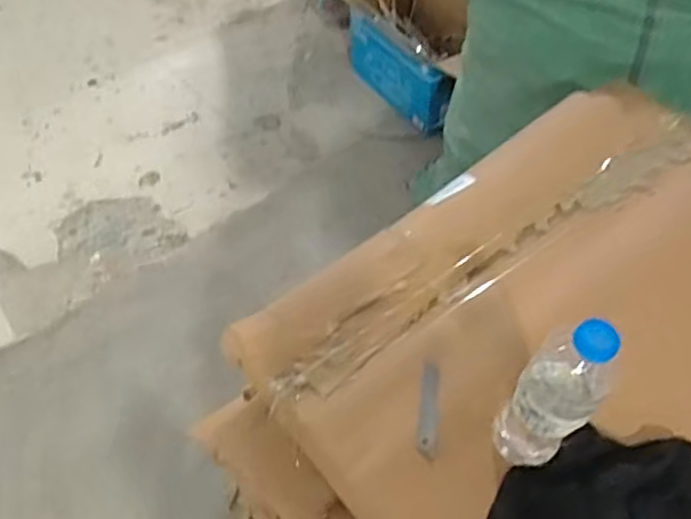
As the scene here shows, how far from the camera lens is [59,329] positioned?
1649 millimetres

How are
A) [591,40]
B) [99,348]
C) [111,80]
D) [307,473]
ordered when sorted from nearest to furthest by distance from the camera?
[307,473] < [591,40] < [99,348] < [111,80]

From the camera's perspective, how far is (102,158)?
2.04 meters

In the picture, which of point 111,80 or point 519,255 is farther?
point 111,80

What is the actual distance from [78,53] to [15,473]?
1.56 meters

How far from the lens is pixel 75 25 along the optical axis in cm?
248.1

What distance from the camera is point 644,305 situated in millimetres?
993

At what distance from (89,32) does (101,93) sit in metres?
0.39

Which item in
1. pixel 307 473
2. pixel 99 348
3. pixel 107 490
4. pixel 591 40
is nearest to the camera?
pixel 307 473

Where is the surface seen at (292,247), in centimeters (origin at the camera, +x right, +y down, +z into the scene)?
(-14.4, -3.4, 184.2)

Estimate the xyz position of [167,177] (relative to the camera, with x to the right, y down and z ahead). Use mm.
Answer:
(-536, -246, 2005)

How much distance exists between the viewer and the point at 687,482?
63.7 centimetres

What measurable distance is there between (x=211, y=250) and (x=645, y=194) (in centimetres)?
122.7

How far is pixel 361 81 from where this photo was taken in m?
2.38

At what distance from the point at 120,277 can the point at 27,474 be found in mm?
535

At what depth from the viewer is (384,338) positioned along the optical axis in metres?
0.76

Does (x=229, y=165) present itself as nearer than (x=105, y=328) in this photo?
No

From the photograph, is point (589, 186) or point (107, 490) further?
point (107, 490)

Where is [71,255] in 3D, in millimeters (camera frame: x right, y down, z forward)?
(-743, -11, 1814)

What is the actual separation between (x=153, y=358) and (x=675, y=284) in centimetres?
110.5

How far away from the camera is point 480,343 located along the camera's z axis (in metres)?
0.74

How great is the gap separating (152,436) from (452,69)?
1.21m

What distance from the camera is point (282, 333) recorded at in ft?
2.44
